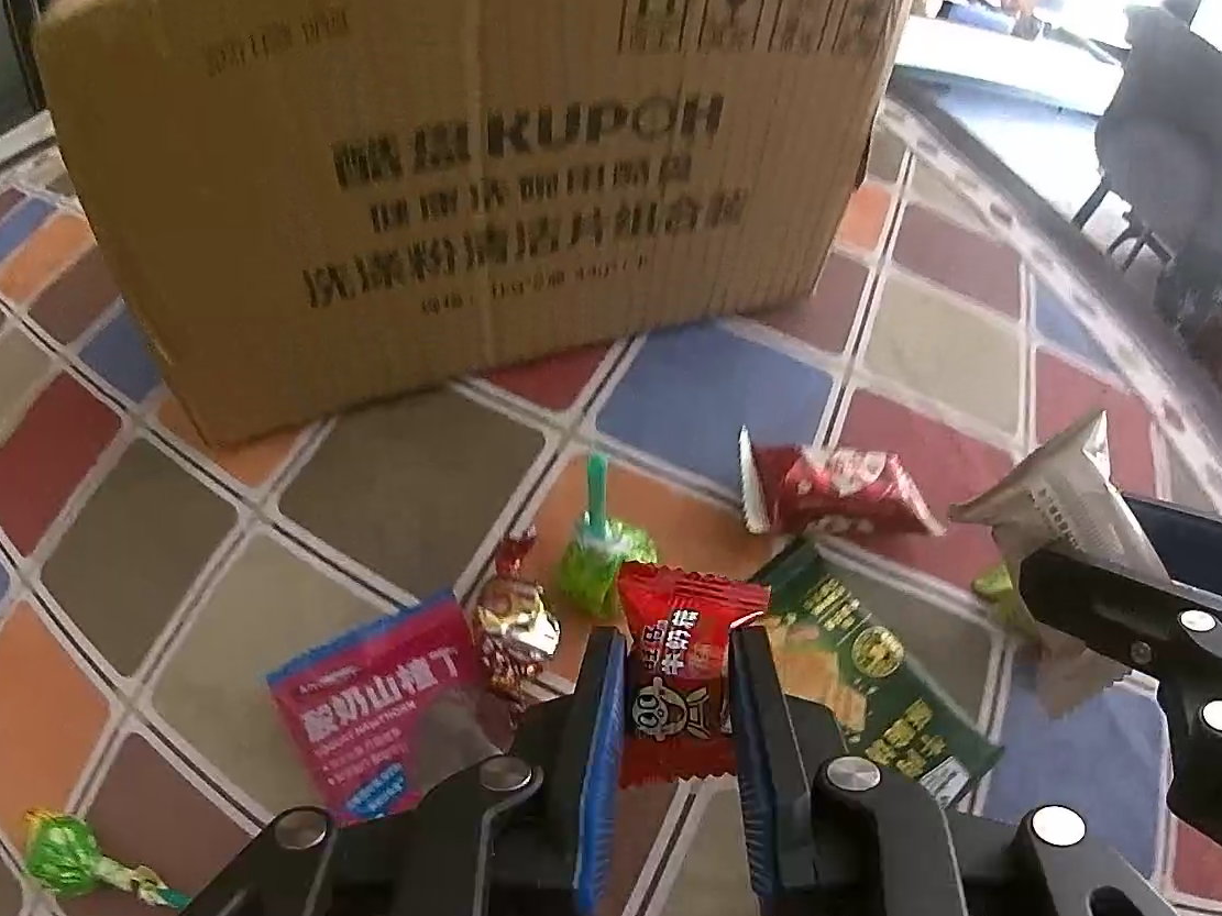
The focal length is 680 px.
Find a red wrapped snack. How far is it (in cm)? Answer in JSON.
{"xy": [838, 485], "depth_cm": 18.9}
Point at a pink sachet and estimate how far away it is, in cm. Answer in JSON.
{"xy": [377, 705], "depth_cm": 14.2}
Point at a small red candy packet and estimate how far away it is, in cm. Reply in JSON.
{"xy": [678, 672], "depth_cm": 10.9}
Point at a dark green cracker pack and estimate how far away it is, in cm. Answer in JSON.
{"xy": [859, 672], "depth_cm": 16.7}
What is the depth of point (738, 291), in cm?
23.4
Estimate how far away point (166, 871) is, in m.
0.117
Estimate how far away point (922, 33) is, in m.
1.792
